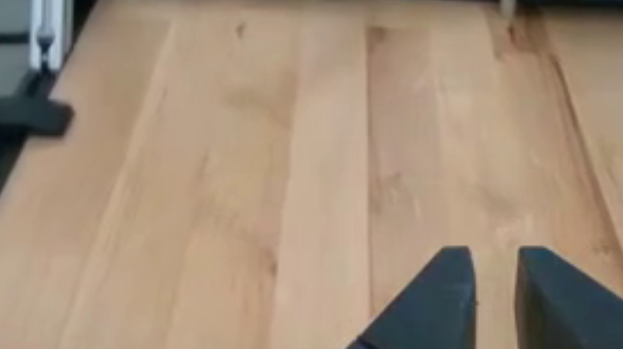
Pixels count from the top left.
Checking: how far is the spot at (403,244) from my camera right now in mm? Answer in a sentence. The image puts the spot at (403,244) at a depth of 396 mm.
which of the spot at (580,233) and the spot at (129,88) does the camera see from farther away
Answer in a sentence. Of the spot at (580,233) and the spot at (129,88), the one with the larger depth is the spot at (129,88).
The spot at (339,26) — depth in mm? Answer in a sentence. By my estimate, the spot at (339,26) is 550 mm from the camera.
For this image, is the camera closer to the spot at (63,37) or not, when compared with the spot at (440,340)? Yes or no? No
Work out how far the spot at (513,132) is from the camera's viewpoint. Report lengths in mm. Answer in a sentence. From where the picture was taken, the spot at (513,132) is about 463 mm away.
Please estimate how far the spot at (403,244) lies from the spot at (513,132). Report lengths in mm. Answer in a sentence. The distance separating the spot at (403,244) and the spot at (513,132) is roughly 122 mm.
